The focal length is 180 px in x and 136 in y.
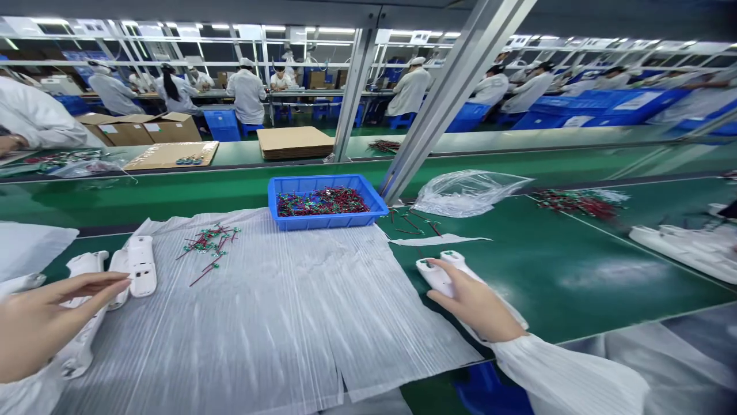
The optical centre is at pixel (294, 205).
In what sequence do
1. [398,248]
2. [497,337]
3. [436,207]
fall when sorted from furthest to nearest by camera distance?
1. [436,207]
2. [398,248]
3. [497,337]

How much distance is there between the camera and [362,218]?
1.279 ft

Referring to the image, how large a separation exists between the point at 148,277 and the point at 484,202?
2.356ft

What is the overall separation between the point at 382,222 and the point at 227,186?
2.383ft

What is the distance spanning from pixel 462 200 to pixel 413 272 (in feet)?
1.01

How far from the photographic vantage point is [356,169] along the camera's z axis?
0.74 metres

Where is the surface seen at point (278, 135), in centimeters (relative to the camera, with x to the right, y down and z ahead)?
(-7.3, -41.5, 81.7)

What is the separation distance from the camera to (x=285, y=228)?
0.41m

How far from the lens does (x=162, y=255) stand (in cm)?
36.0

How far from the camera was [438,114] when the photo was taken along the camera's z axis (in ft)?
0.94

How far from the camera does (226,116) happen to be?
8.178 feet

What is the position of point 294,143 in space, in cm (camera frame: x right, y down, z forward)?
(0.2, -35.4, 78.0)

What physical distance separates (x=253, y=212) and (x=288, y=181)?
0.14 meters

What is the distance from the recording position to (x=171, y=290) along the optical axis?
0.30 meters

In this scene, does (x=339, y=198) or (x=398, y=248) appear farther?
(x=339, y=198)

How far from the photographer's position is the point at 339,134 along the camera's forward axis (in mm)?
632

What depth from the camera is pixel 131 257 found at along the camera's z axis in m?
0.33

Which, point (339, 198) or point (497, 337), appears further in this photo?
point (339, 198)

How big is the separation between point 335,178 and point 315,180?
0.171 ft

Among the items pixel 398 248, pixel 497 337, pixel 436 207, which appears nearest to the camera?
pixel 497 337

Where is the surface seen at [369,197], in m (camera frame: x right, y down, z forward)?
(0.178, -0.025, 0.433)

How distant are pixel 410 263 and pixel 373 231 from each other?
0.10 meters
